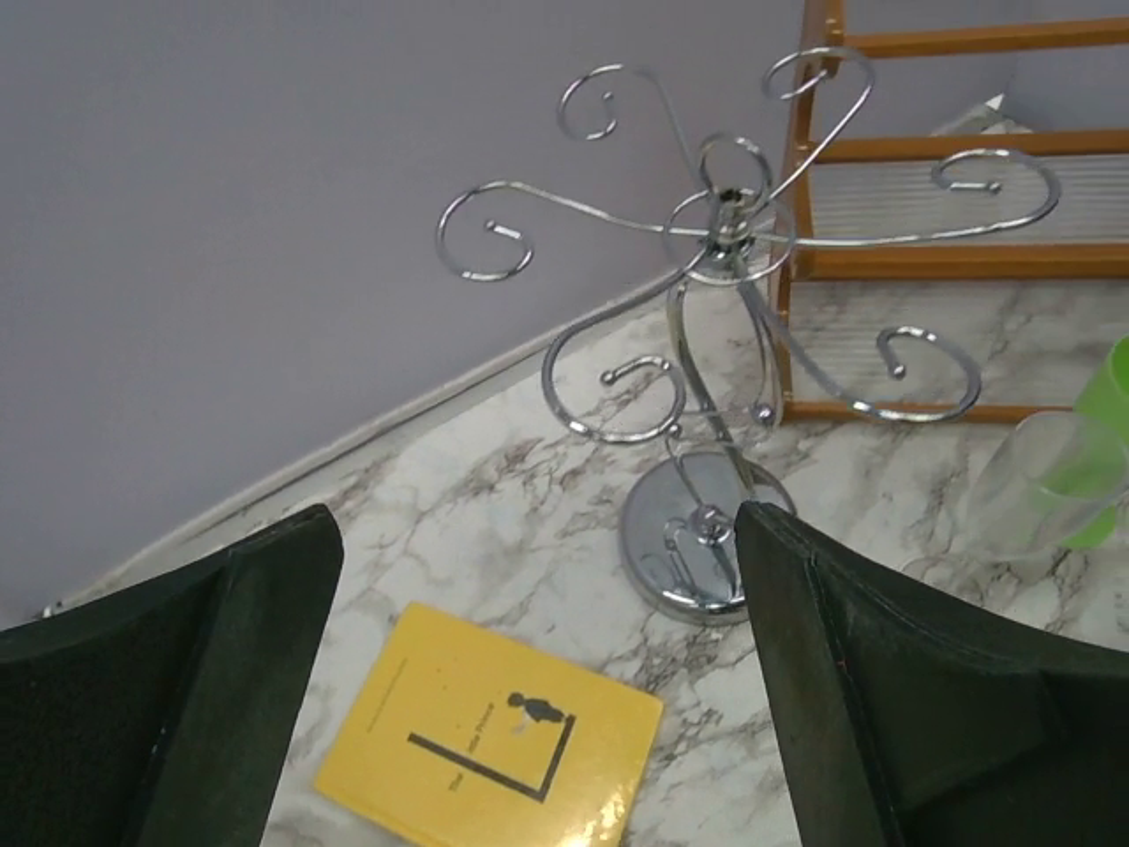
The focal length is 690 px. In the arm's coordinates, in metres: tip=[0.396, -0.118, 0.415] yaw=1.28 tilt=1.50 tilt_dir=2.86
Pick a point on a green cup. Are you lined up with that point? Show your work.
Green cup: at (1103, 401)
Spot straight below the gripper: (633, 793)
Gap right in the picture ~ 0.310 m
Gap up in the picture ~ 0.187 m
Picture right, in the arm's axes = (cos(yaw), sin(yaw)) = (cos(1.28), sin(1.28)) = (0.287, 0.958)
Picture up, in the arm's axes = (-sin(yaw), cos(yaw)) = (-0.958, 0.287)
Move = gap right * picture right + gap up * picture up = 0.310 * (0.287, 0.958) + 0.187 * (-0.958, 0.287) = (-0.090, 0.351) m
New position = tip + move = (0.396, -0.118) + (-0.090, 0.351) = (0.306, 0.233) m
Length of the move = sqrt((-0.090)**2 + 0.351**2) = 0.362 m
Lined up (within 0.02 m)? 0.362 >= 0.02, so no
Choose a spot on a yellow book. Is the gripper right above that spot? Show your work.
Yellow book: at (477, 742)
Spot straight below the gripper: (633, 793)
Gap right in the picture ~ -0.108 m
Gap up in the picture ~ 0.036 m
Picture right, in the arm's axes = (cos(yaw), sin(yaw)) = (cos(1.28), sin(1.28)) = (0.287, 0.958)
Picture up, in the arm's axes = (-sin(yaw), cos(yaw)) = (-0.958, 0.287)
Move = gap right * picture right + gap up * picture up = -0.108 * (0.287, 0.958) + 0.036 * (-0.958, 0.287) = (-0.065, -0.093) m
New position = tip + move = (0.396, -0.118) + (-0.065, -0.093) = (0.331, -0.211) m
Length of the move = sqrt((-0.065)**2 + (-0.093)**2) = 0.113 m
Lined up (within 0.02 m)? 0.113 >= 0.02, so no
